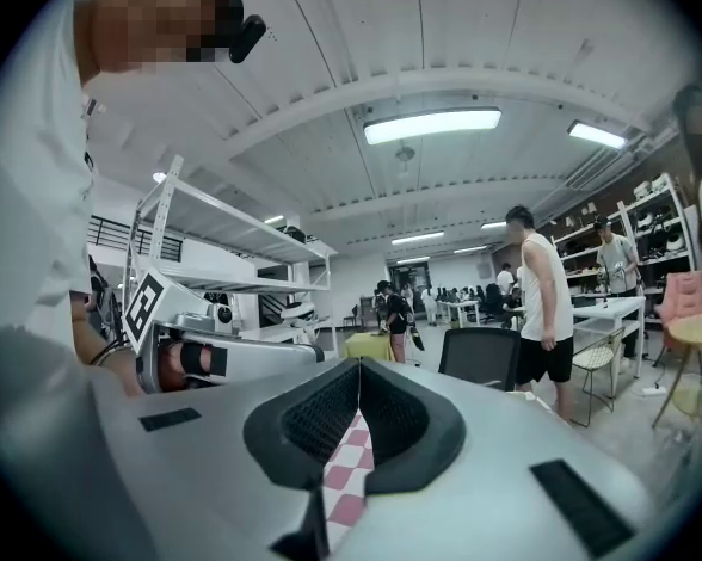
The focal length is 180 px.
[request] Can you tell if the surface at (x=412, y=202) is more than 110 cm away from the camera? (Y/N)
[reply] Y
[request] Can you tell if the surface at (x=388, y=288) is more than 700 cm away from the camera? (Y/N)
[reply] N
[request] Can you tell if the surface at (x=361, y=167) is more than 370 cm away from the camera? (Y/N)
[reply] N
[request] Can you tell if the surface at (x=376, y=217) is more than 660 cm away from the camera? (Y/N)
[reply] N
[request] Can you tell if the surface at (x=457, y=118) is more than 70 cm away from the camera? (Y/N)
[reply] Y
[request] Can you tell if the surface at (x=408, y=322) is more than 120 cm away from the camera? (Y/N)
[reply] Y
